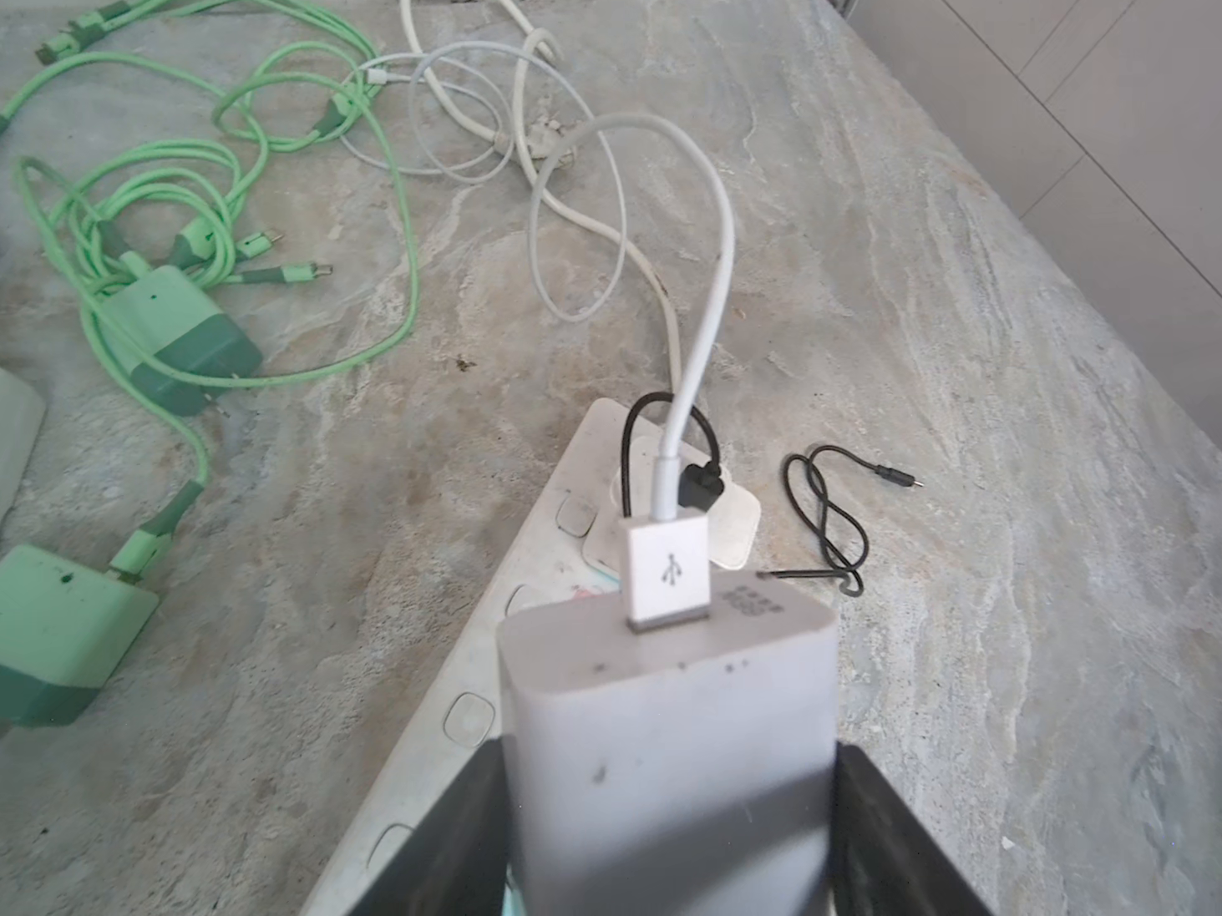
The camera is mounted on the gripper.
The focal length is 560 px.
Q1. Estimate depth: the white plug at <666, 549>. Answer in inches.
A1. 3.1 in or so.

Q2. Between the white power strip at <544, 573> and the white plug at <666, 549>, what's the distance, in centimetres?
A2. Close to 16.0 cm.

